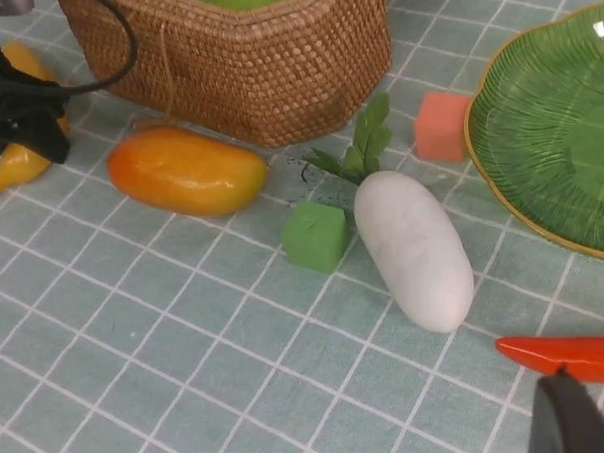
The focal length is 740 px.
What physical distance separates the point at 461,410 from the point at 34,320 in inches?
12.41

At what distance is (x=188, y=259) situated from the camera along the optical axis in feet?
1.837

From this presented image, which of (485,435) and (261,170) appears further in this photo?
(261,170)

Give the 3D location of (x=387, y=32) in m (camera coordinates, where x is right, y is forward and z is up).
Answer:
(0.071, 0.619, 0.160)

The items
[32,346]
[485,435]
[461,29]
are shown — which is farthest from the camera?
[461,29]

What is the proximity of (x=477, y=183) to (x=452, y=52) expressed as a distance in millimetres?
149

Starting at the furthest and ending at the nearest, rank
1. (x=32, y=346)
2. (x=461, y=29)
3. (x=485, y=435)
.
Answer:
(x=461, y=29) → (x=32, y=346) → (x=485, y=435)

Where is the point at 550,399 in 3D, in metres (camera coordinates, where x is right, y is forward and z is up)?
(0.034, 0.100, -0.023)

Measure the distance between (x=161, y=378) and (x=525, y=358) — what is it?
238 millimetres

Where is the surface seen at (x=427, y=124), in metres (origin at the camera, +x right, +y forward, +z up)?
(0.093, 0.552, 0.076)

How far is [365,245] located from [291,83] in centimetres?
13.5

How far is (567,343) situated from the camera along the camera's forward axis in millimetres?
441

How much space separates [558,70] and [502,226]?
15.3 cm

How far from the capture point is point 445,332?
464 millimetres

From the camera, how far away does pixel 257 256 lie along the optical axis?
54.9 centimetres

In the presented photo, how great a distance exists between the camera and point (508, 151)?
22.00 inches

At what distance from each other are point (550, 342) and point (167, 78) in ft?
1.181

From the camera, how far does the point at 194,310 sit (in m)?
0.531

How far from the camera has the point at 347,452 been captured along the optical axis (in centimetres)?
44.7

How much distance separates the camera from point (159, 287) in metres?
0.549

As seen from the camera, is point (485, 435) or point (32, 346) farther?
point (32, 346)

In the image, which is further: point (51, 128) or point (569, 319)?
point (51, 128)

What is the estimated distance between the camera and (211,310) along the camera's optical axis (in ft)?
1.735
